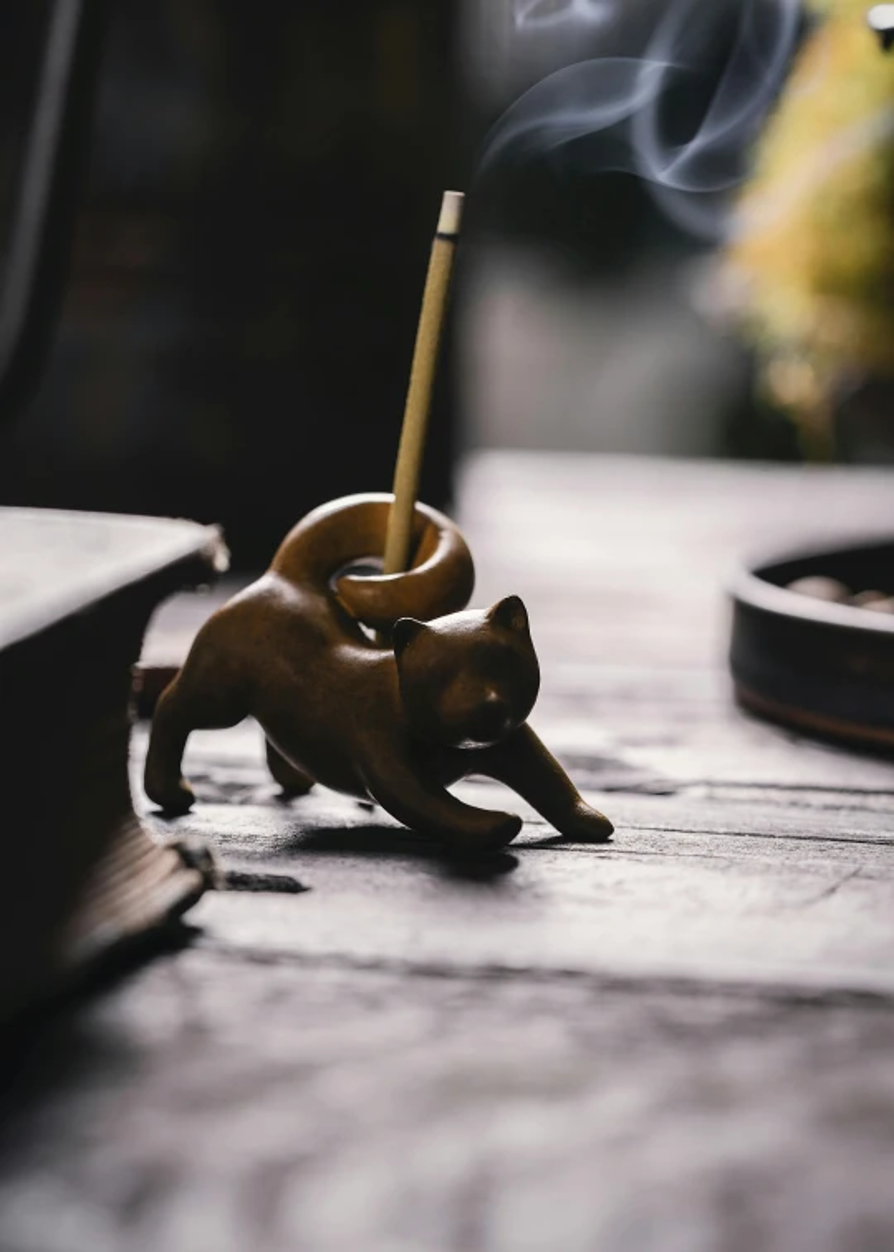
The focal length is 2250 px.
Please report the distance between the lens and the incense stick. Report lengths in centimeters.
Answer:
29.7 cm
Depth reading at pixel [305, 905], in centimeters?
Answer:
27.3 cm
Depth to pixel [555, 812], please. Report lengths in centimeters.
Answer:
30.0 cm
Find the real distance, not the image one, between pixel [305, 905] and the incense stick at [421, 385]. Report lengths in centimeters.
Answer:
7.1 cm
